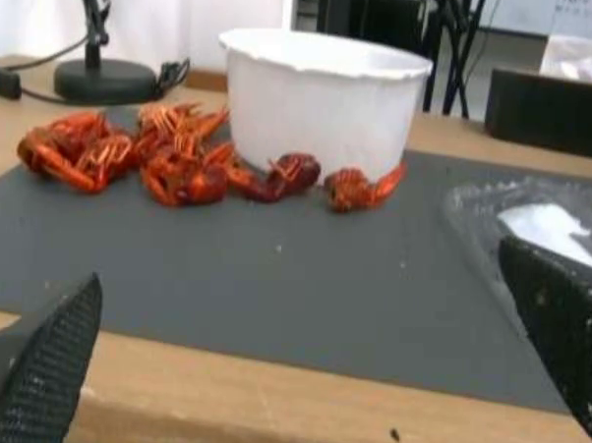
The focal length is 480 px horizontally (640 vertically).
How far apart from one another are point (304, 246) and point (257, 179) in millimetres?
81

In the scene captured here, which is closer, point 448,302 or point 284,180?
point 448,302

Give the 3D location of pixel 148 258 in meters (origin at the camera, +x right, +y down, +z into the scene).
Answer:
(-0.101, 0.019, 0.317)

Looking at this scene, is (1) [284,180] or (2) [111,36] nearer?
(1) [284,180]

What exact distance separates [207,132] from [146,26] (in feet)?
1.123

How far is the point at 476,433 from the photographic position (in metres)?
0.232

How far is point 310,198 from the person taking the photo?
43.8 cm

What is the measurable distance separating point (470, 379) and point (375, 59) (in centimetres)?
38.4

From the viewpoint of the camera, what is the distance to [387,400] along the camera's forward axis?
24.2 cm

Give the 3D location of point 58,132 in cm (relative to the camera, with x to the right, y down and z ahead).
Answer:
(-21.3, -6.0, 41.0)

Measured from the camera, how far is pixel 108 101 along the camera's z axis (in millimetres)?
620

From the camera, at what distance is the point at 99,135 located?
1.472 feet

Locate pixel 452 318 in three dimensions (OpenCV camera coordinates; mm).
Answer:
(97, 46, 309)

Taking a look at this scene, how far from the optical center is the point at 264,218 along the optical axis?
39.0cm

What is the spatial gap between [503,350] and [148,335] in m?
0.203

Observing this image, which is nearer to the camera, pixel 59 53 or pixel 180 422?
pixel 180 422

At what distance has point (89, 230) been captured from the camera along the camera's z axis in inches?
13.22

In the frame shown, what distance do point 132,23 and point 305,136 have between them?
1.621 ft

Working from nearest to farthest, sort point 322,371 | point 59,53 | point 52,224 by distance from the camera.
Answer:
point 322,371, point 52,224, point 59,53

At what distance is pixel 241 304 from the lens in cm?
28.8

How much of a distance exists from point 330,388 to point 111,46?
71.4 centimetres

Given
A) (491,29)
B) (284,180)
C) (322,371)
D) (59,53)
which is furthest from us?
(491,29)

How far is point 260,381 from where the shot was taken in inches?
9.45
